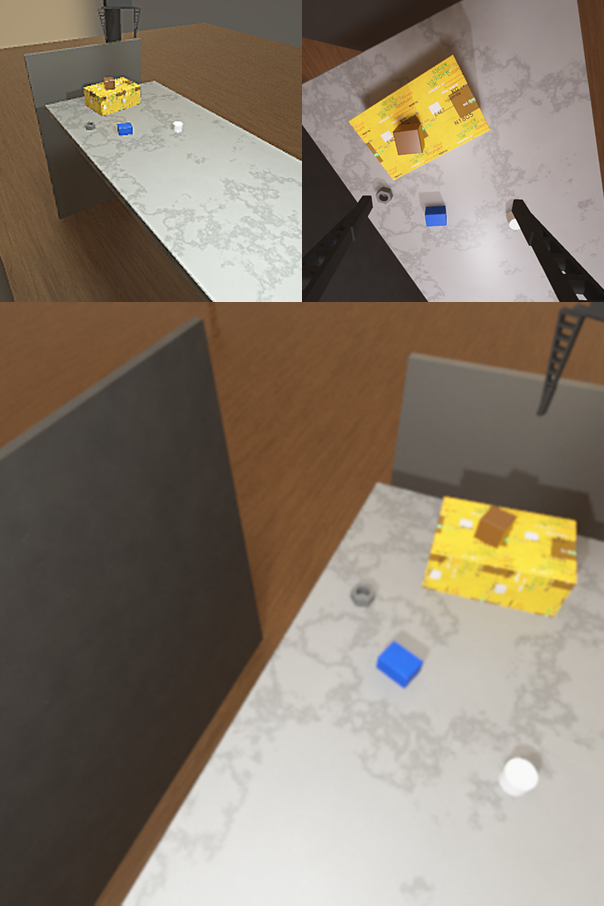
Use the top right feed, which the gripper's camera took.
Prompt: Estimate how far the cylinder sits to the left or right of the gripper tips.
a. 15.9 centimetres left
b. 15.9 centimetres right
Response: b

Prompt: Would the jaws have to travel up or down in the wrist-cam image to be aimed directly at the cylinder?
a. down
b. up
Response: a

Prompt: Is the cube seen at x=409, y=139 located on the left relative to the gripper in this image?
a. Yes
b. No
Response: a

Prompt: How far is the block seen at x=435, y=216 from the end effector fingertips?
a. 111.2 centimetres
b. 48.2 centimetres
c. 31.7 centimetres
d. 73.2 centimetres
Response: c

